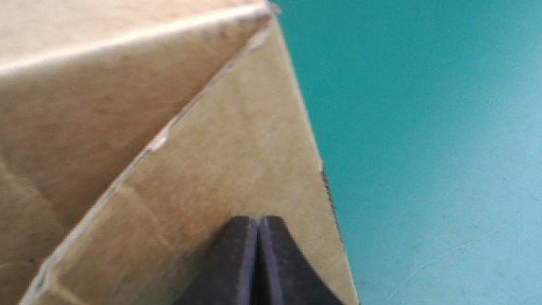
**Distance between end-effector fingertips and the box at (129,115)? Reply in plain English.**
Straight-line range from the fingertips to the box: 5.4 centimeters.

